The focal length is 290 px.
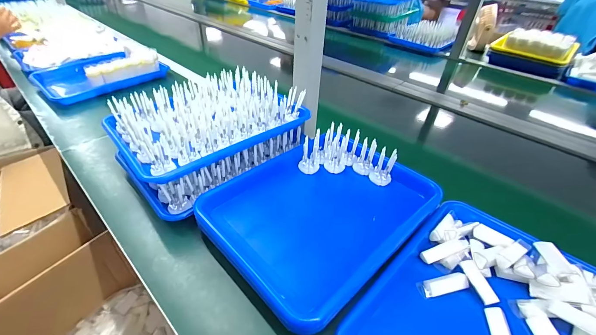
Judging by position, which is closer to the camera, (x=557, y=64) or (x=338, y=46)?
(x=557, y=64)

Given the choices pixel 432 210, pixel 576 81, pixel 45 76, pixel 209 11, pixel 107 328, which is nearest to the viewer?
pixel 432 210

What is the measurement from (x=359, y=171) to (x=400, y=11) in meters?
1.157

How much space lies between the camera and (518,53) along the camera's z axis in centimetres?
105.3

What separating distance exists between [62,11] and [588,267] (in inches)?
70.51

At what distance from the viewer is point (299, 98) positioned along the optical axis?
55.9cm

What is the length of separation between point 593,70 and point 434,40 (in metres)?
0.495

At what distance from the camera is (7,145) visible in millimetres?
956

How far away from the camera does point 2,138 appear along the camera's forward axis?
0.943 metres

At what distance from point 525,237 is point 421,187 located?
0.500 feet

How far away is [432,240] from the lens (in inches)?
17.28

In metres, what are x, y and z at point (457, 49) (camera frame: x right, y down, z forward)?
(0.613, -0.454, 1.135)

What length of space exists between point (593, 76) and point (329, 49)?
104.9 cm

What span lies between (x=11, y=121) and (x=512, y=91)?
179.7 centimetres

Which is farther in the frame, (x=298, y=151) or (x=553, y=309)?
(x=298, y=151)

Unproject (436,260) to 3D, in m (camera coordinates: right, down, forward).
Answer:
(0.193, 0.130, 0.408)

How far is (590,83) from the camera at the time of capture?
3.051 feet

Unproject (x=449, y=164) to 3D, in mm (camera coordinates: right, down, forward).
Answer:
(795, -15, 1547)

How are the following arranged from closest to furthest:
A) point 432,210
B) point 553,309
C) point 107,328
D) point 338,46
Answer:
point 553,309
point 432,210
point 107,328
point 338,46

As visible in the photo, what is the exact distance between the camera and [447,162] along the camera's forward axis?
1.556m

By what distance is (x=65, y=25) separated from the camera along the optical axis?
1105 mm

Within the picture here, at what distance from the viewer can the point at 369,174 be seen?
0.522 metres
